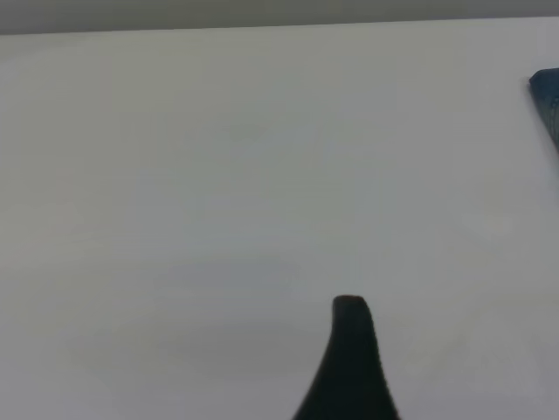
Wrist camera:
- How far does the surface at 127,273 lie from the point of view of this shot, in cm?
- From the viewpoint of this photo, the surface at 127,273 is 48.3 centimetres away.
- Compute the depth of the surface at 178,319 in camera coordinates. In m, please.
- The distance between the lens and the surface at 178,319 is 0.458 metres.
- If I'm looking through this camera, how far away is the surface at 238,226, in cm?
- In this image, the depth of the surface at 238,226 is roughly 51.7 centimetres.
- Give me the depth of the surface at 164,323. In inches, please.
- The surface at 164,323 is at a depth of 17.9 inches.
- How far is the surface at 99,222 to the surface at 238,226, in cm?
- The actual distance between the surface at 99,222 and the surface at 238,226 is close to 13.4 centimetres.
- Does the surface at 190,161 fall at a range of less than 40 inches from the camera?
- Yes.
